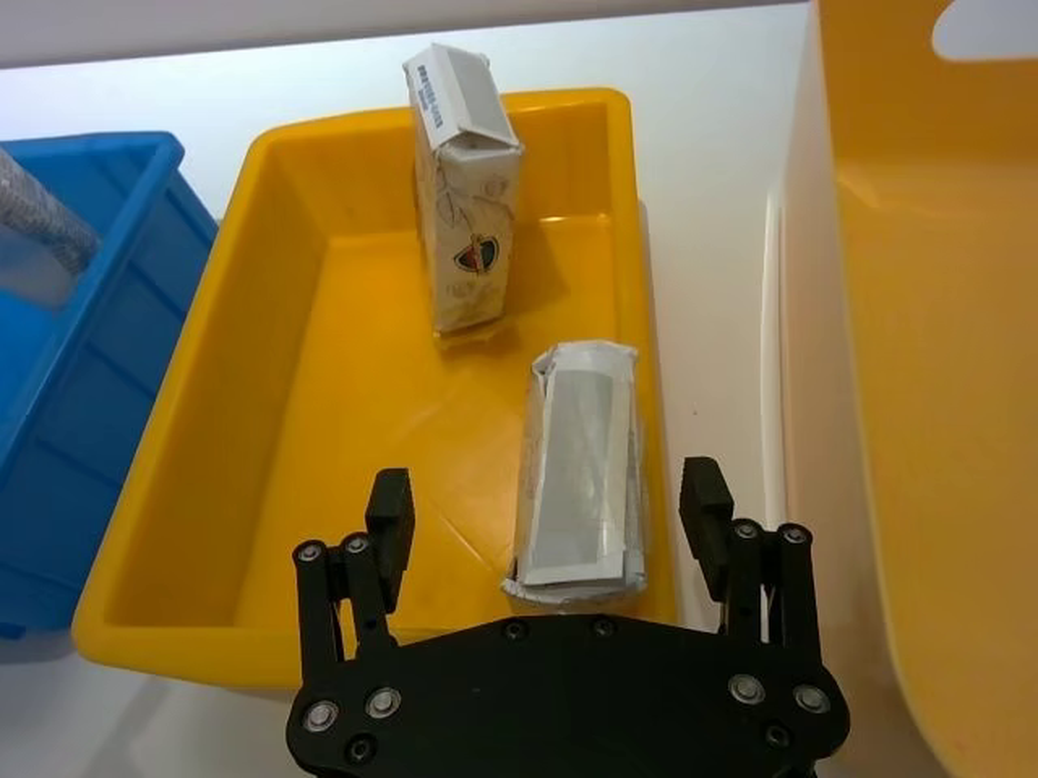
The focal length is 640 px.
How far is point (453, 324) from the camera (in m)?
0.29
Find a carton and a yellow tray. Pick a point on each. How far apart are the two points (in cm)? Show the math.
Carton: pixel (466, 145), depth ~ 22.4 cm
Yellow tray: pixel (312, 381), depth ~ 30.5 cm
Difference in the image plane ~ 11.5 cm
Depth difference = 30.5 - 22.4 = 8.1 cm
Total distance = sqrt(difference in the image plane**2 + depth difference**2) = sqrt(11.5**2 + 8.1**2) = 14.1 cm
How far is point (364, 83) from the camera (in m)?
0.42
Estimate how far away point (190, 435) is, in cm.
24.5
